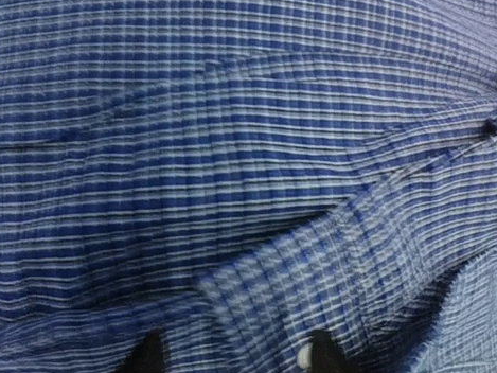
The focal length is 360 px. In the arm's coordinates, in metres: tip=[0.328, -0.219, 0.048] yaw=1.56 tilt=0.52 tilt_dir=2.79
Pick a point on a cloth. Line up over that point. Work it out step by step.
Cloth: at (244, 126)
Spot straight below the gripper: (222, 315)
Error right in the picture ~ 0.010 m
Error up in the picture ~ 0.068 m
Picture right, in the arm's axes = (cos(yaw), sin(yaw)) = (cos(1.56), sin(1.56)) = (0.011, 1.000)
Picture up, in the arm's axes = (-sin(yaw), cos(yaw)) = (-1.000, 0.011)
Move = error right * picture right + error up * picture up = 0.010 * (0.011, 1.000) + 0.068 * (-1.000, 0.011) = (-0.068, 0.011) m
Target = tip + move = (0.328, -0.219) + (-0.068, 0.011) = (0.260, -0.208) m
Distance to move = sqrt((-0.068)**2 + 0.011**2) = 0.069 m
Lined up already (within 0.02 m)? 0.069 >= 0.02, so no
